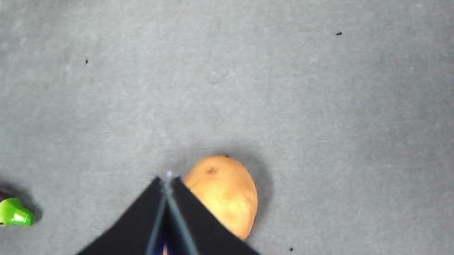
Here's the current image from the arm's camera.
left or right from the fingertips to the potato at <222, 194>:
right
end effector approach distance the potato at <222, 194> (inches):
6
